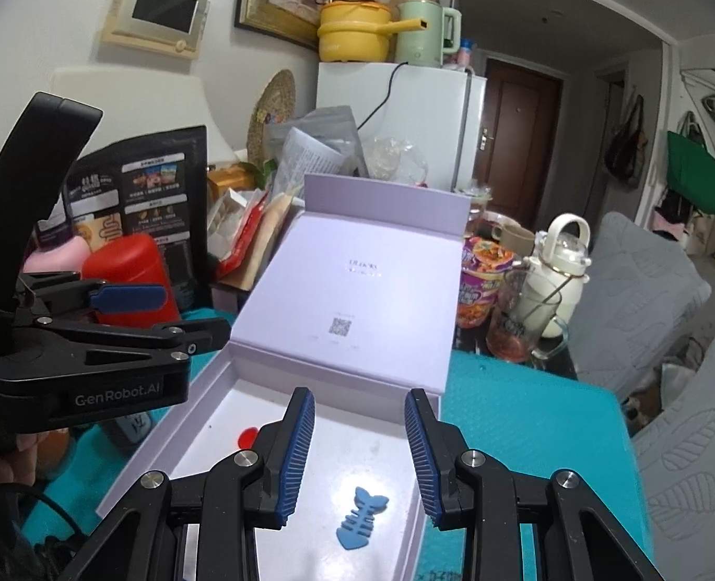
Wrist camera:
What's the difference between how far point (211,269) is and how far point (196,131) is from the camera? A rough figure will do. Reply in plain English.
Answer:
Looks like 82 mm.
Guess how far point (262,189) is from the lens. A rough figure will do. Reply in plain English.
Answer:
I'd say 596 mm.
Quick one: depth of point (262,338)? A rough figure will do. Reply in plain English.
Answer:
309 mm.
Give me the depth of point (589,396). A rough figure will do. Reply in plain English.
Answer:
316 mm or so.
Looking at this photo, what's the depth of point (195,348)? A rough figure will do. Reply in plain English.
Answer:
About 138 mm.
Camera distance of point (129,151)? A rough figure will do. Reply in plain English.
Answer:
Estimated at 298 mm.
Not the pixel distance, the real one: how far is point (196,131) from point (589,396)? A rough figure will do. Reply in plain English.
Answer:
Roughly 598 mm in a straight line.
